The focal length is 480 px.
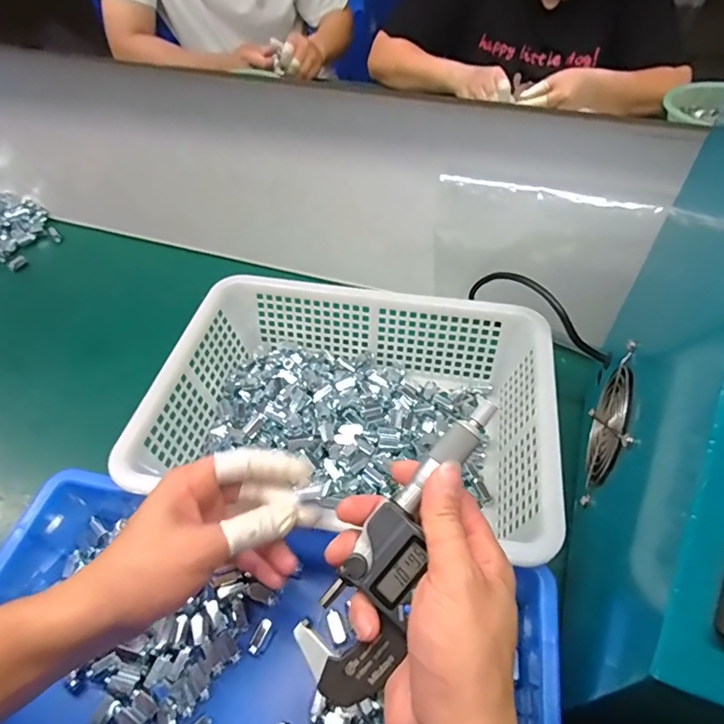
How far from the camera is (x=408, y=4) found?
93.3 cm

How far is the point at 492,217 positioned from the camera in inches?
17.50

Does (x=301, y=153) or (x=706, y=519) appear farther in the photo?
(x=301, y=153)

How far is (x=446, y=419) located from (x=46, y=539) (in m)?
0.348

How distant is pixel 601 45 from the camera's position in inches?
34.97

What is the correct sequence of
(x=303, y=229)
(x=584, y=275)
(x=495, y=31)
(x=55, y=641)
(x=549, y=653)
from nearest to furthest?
1. (x=55, y=641)
2. (x=549, y=653)
3. (x=584, y=275)
4. (x=303, y=229)
5. (x=495, y=31)

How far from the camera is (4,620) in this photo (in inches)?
9.41

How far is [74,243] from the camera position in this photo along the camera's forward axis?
678 mm

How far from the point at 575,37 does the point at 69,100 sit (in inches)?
33.86

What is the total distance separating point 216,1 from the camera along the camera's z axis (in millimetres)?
1043

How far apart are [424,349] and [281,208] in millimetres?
269

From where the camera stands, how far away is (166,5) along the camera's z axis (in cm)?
104.1

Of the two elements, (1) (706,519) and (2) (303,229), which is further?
(2) (303,229)

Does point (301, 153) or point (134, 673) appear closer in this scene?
point (134, 673)

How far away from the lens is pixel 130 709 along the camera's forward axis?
0.313 m

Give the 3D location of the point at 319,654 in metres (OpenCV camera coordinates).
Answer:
(-0.021, 0.147, 0.244)

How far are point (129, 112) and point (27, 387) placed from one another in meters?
0.385

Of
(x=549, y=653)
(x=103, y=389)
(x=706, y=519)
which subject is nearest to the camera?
(x=706, y=519)

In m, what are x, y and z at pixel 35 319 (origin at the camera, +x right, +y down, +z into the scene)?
(-0.393, -0.052, 0.584)

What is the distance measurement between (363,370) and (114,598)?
30.2cm

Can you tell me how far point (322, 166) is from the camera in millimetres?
523

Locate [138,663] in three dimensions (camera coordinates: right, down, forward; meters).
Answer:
(-0.151, 0.203, 0.326)

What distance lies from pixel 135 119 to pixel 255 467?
0.572m
